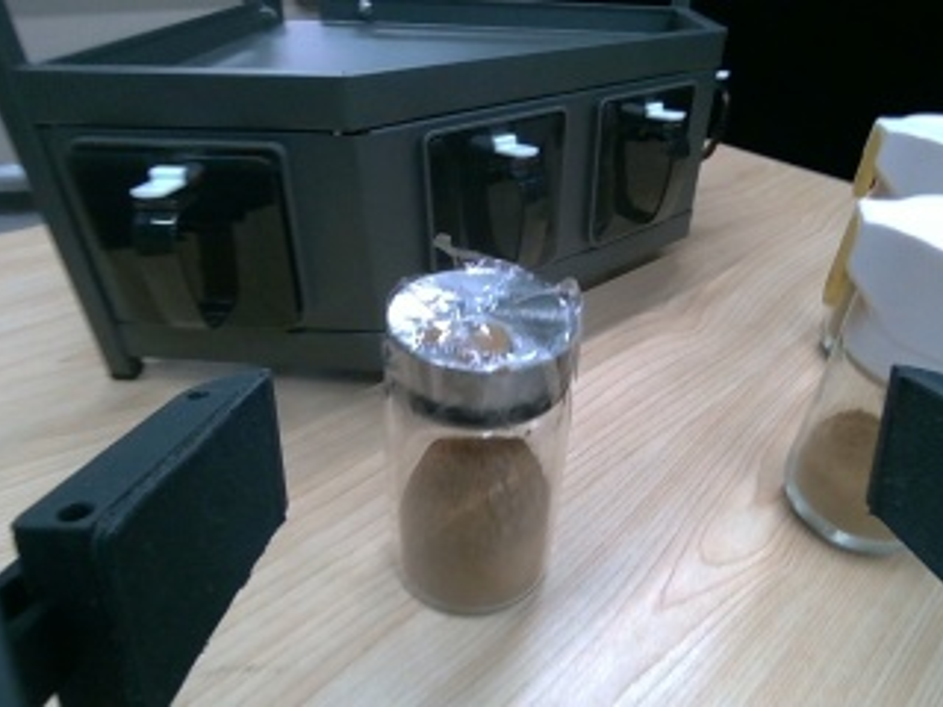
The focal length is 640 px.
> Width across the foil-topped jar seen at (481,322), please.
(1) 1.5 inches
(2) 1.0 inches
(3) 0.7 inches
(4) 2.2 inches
4
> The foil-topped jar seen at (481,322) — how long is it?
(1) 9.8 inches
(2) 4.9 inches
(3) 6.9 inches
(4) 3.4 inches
2
